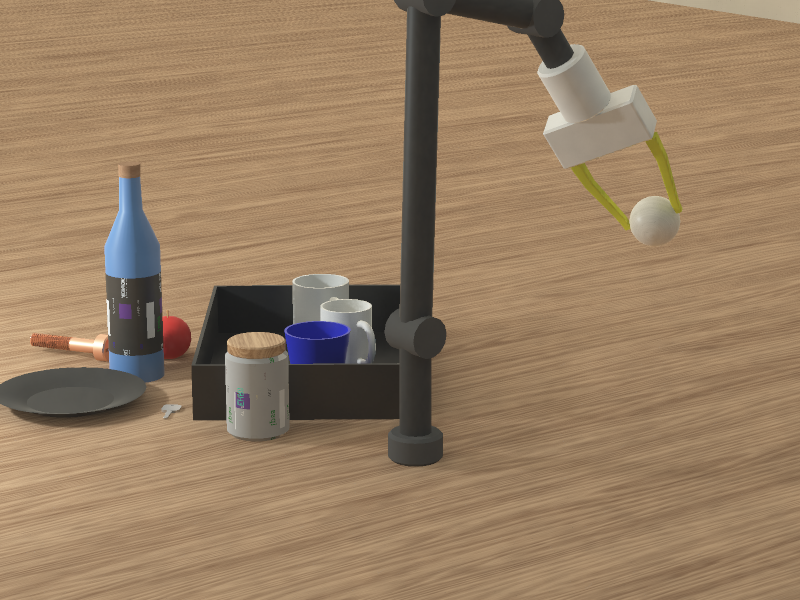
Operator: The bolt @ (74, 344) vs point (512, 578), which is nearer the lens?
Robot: Point (512, 578)
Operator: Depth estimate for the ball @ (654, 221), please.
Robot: 268 cm
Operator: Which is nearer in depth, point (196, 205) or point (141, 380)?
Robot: Point (141, 380)
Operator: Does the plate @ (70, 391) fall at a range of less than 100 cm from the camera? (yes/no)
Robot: No
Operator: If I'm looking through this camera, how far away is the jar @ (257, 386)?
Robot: 257 cm
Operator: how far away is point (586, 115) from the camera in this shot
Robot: 259 cm
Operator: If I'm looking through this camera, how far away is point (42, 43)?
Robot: 594 cm
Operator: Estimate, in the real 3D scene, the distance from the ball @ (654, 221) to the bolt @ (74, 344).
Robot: 85 cm
